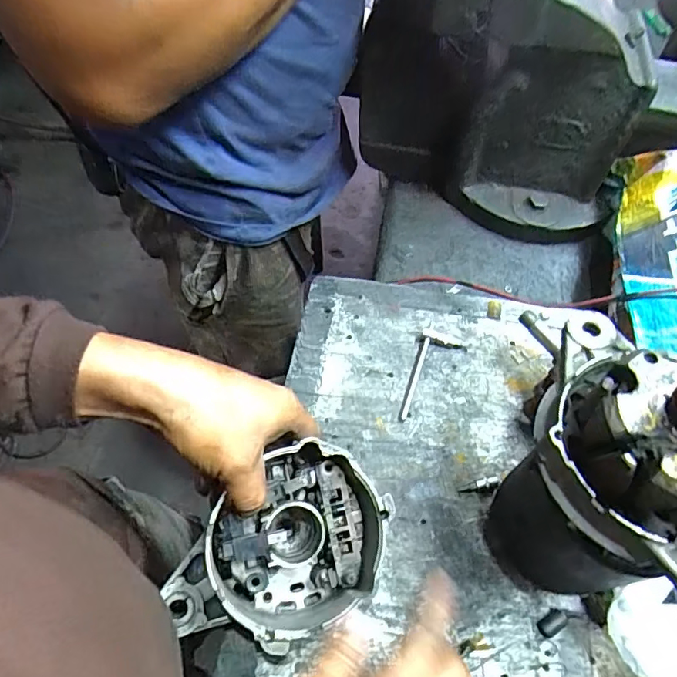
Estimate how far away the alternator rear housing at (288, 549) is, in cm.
36.3
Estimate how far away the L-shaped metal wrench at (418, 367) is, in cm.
49.5
